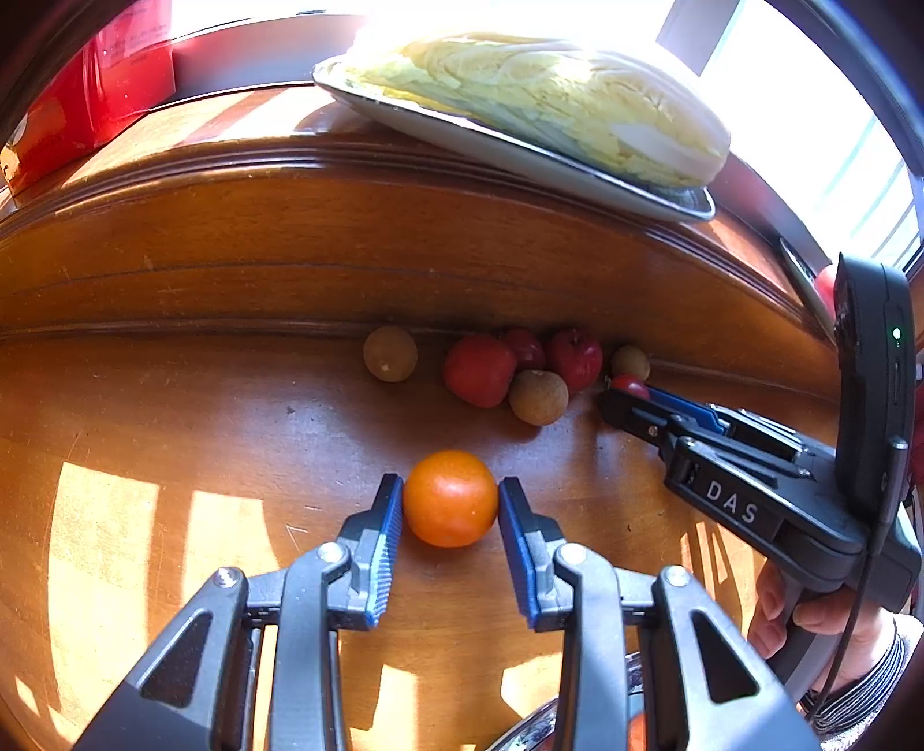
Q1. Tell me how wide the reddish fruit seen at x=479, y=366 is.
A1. about 2.9 cm

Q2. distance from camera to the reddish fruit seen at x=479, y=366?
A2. about 14.7 cm

